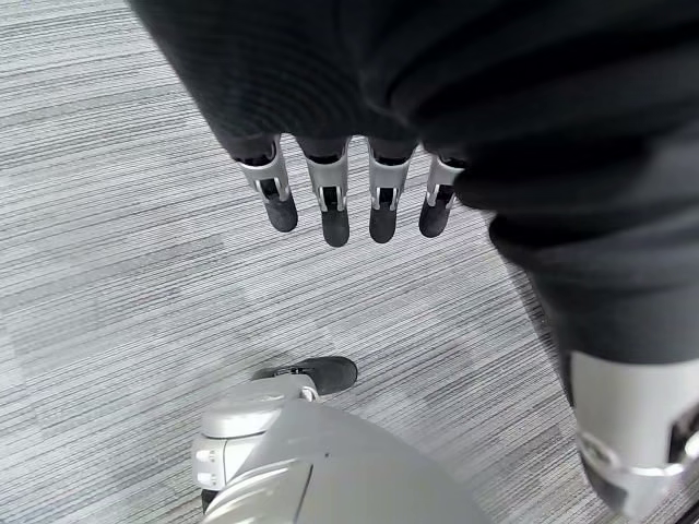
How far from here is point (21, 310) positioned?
0.513m

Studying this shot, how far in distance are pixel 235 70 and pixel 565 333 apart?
0.087 m

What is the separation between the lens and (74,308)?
1.731 feet

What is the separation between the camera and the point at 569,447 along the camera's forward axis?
2.103 feet

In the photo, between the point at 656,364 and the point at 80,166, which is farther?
the point at 80,166

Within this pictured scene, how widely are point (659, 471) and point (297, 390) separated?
0.299m

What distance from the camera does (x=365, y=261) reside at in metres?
0.632

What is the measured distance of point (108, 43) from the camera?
2.036ft

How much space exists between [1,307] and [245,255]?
358 millimetres

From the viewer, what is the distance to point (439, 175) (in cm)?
15.1

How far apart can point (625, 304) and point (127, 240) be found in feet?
2.152

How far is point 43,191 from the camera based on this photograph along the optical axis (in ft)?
1.791

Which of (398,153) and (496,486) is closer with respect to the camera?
(398,153)

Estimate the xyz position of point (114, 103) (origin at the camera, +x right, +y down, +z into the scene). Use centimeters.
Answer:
(-42.4, -31.2, 59.7)

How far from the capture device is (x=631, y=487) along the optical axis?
82 mm

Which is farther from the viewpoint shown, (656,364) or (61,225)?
(61,225)

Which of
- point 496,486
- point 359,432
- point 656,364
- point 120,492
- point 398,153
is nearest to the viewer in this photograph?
point 656,364

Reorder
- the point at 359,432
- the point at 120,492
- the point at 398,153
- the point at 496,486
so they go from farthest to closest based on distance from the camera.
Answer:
the point at 496,486 > the point at 120,492 > the point at 359,432 > the point at 398,153

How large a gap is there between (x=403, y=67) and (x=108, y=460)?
2.145 feet

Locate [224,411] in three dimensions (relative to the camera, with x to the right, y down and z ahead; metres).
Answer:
(-0.111, 0.109, 0.288)

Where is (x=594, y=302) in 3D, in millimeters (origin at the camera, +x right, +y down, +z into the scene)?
(44, 4, 63)

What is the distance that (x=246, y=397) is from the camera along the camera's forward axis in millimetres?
308
